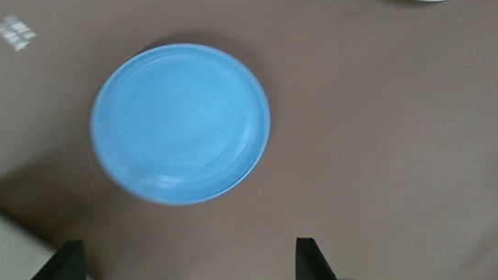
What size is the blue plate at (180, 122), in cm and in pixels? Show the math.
Actual size: about 20.3 cm
Edge pixels: (91, 124), (269, 124)
Size in the image = 269 - 91 = 178 px
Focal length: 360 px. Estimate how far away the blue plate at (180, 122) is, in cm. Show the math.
Depth = focal length * actual size / size in the image = 360 * 20.3 / 178 = 41.1 cm
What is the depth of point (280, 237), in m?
0.515
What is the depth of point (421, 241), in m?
0.556
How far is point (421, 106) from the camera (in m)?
0.464
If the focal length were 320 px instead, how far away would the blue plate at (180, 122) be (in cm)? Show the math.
Depth = focal length * actual size / size in the image = 320 * 20.3 / 178 = 36.5 cm
